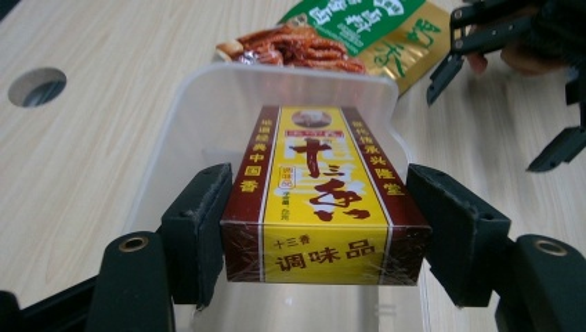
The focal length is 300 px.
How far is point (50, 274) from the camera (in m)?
0.206
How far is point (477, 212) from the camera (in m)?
0.069
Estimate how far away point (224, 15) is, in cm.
34.0
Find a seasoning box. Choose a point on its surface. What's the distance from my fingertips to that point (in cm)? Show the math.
Where the fingertips would meet: pixel (318, 186), depth: about 11.4 cm
Seasoning box: pixel (324, 224), depth: about 8.0 cm
Ahead = object depth - fingertip depth = 8.0 - 11.4 = -3.4 cm
Right of the fingertips: about -0.1 cm
Down from the fingertips: about 0.8 cm
Distance = sqrt(ahead^2 + right^2 + down^2) = sqrt((-3.4)^2 + (-0.1)^2 + 0.8^2) = 3.5 cm
